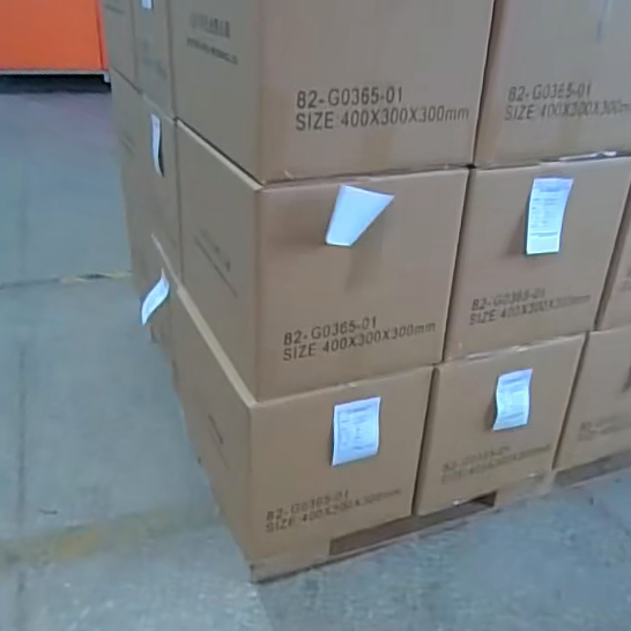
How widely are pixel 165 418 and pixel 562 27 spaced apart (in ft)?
3.721

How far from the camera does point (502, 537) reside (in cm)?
125.5

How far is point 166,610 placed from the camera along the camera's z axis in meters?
1.087

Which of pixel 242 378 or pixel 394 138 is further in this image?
pixel 242 378

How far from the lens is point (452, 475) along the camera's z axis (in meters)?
1.140

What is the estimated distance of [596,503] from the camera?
1.386m

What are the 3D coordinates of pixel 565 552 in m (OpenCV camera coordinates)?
(0.469, 0.445, 1.247)

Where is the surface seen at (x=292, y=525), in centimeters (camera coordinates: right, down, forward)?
(-3.5, 32.5, 103.2)

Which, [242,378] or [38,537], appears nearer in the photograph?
[242,378]

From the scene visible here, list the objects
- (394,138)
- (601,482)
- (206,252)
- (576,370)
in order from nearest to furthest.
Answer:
(394,138) < (206,252) < (576,370) < (601,482)

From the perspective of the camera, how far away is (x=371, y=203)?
0.819 m

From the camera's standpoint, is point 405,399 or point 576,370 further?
point 576,370

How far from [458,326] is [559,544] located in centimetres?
55.2

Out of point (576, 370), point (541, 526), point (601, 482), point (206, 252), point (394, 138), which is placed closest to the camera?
point (394, 138)

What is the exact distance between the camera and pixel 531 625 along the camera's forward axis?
1.095 metres

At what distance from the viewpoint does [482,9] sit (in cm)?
80.0

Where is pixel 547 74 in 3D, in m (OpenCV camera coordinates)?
(0.302, -0.314, 0.867)

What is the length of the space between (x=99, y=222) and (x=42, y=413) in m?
1.036

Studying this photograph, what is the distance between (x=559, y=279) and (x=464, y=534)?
1.731 ft

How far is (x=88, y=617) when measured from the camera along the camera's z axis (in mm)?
1075

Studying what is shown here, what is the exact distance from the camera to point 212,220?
0.995 metres

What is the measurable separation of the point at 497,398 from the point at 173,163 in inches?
26.42

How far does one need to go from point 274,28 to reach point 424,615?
92.2 cm
